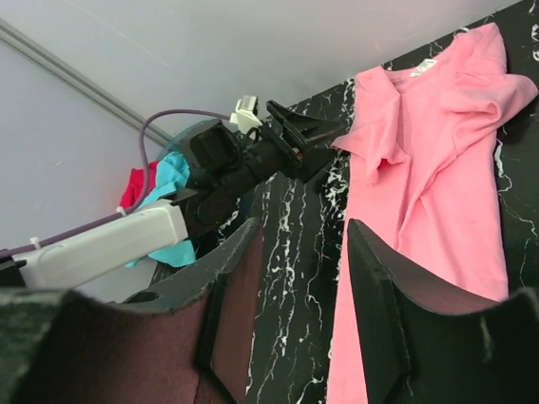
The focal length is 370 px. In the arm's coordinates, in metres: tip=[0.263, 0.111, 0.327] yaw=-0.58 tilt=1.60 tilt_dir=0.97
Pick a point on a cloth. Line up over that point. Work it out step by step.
Cloth: pixel (421, 140)
Going straight down, the gripper lands at: (522, 382)
Gap right in the image ≈ -0.018 m
Gap up in the image ≈ 0.319 m
Image right, in the arm's axes = (cos(yaw), sin(yaw)) = (cos(-0.58), sin(-0.58)) = (0.836, -0.548)
Image up, in the arm's axes = (-sin(yaw), cos(yaw)) = (0.548, 0.836)
Move = gap right × image right + gap up × image up = -0.018 × (0.836, -0.548) + 0.319 × (0.548, 0.836) = (0.160, 0.277) m
New position = tip + move = (0.263, 0.111) + (0.160, 0.277) = (0.423, 0.388) m
Length of the move = √(0.160² + 0.277²) = 0.320 m
Lined up already (within 0.02 m)? 0.320 ≥ 0.02, so no
